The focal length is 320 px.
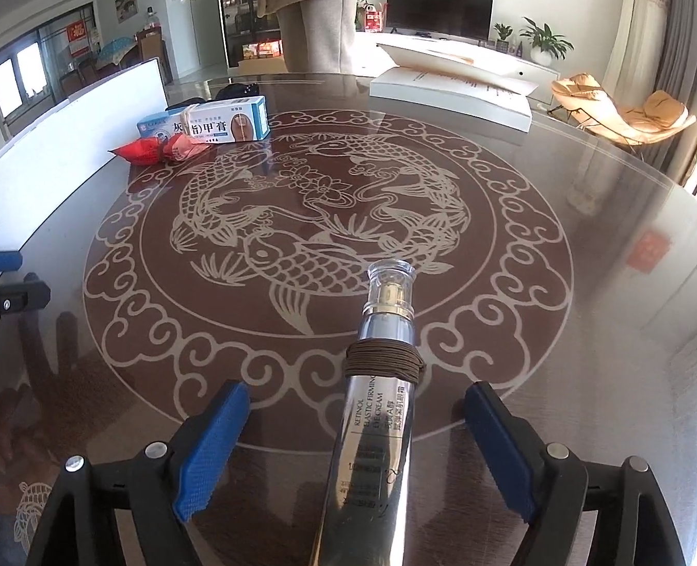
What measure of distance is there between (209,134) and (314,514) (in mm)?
310

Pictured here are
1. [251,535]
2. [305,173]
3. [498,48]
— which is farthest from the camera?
[498,48]

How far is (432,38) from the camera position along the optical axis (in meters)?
2.141

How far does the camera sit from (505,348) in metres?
0.130

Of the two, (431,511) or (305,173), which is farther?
(305,173)

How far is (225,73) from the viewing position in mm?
2878

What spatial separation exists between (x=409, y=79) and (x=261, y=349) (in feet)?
1.272

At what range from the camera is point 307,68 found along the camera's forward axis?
0.943m

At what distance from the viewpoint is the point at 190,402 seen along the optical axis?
0.379ft

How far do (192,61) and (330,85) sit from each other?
4.554 metres

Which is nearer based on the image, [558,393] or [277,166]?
[558,393]

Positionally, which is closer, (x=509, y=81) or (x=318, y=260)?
(x=318, y=260)

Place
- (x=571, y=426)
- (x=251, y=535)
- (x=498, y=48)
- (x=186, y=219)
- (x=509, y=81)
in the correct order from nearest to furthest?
1. (x=251, y=535)
2. (x=571, y=426)
3. (x=186, y=219)
4. (x=509, y=81)
5. (x=498, y=48)

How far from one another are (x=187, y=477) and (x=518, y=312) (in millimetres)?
154

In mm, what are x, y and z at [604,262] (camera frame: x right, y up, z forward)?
(177, 17, 167)

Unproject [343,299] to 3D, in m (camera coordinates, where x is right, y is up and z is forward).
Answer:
(-0.002, -0.008, 0.150)

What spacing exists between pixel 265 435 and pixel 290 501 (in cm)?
2.7

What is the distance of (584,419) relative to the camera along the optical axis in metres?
0.103

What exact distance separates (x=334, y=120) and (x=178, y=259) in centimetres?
21.9

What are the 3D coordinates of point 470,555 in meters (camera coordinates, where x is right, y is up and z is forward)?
(0.043, -0.096, 0.075)

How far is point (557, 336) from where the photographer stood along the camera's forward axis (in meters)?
0.132

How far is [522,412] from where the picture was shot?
11.0 cm

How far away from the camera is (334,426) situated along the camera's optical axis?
11.1 cm
